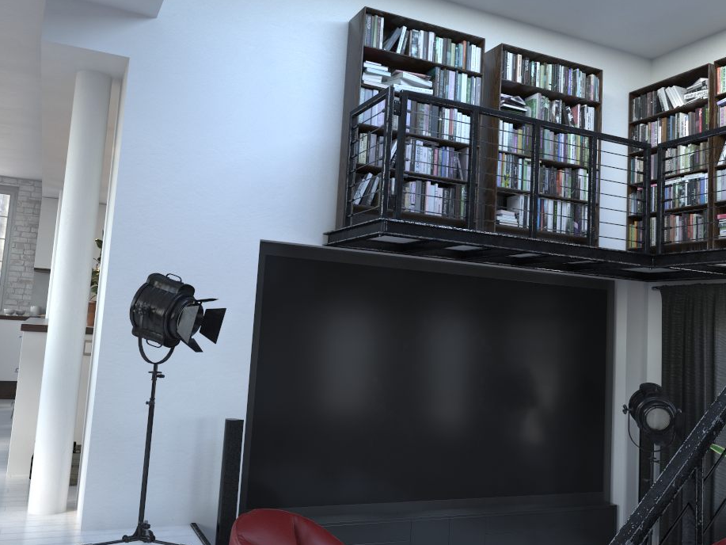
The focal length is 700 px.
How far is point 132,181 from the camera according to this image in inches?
179

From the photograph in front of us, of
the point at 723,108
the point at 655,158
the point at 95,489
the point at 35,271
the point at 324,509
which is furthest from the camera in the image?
the point at 35,271

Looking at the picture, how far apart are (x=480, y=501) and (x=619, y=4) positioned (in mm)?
4096

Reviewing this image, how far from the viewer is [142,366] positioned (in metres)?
4.52

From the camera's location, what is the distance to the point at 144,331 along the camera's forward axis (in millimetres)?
3939

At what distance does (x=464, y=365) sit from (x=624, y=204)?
2.15 m

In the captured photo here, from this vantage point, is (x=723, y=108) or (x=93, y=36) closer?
(x=93, y=36)

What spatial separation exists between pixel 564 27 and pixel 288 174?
2.84 metres

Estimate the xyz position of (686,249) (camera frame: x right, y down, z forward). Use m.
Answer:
(2.77, -0.19, 6.00)

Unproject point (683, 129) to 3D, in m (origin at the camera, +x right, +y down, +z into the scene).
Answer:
(2.68, -1.19, 5.81)

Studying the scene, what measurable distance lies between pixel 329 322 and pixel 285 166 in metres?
1.18

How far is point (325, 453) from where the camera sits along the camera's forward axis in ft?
16.8

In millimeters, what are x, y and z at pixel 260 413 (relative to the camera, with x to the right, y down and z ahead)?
(-719, 987, 4946)

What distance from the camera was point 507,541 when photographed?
5.66 meters

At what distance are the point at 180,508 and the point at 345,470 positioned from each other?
3.99ft

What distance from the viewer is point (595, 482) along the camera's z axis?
20.2 ft

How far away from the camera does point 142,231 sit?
15.0ft

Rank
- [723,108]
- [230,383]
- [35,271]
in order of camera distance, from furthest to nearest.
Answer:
[35,271], [723,108], [230,383]

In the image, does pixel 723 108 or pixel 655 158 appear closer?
pixel 723 108

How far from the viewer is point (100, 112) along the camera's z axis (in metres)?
4.88

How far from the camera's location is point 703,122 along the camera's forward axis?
564 centimetres

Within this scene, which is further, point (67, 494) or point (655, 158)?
point (655, 158)

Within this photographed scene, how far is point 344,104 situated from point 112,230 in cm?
189
